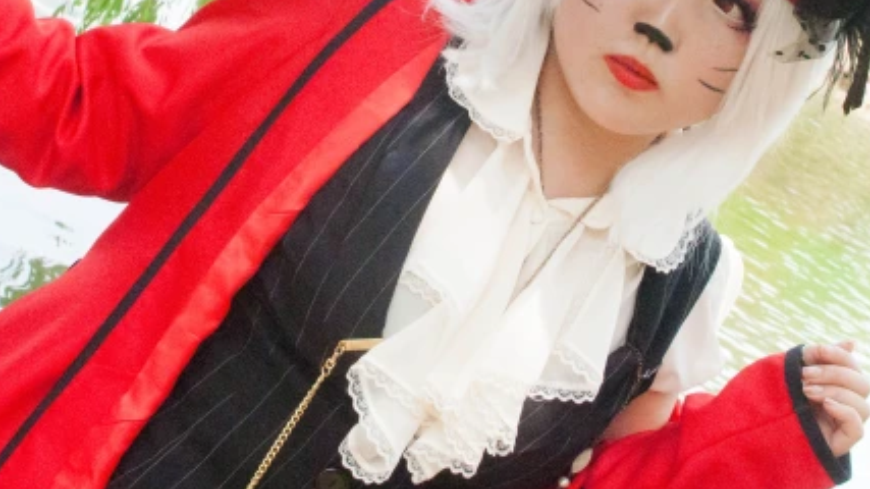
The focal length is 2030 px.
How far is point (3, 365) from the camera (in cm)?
111.8
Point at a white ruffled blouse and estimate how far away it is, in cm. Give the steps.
Location: (508, 306)
Opposite edges: (377, 481), (577, 200)
Size in the image = sqrt((577 - 377)^2 + (481 - 200)^2) = 345 px
Actual size: about 20.1 cm
Distance = focal length * actual size / size in the image = 2030 * 20.1 / 345 = 118.3 cm
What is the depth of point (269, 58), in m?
1.185
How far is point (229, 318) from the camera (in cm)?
116.0
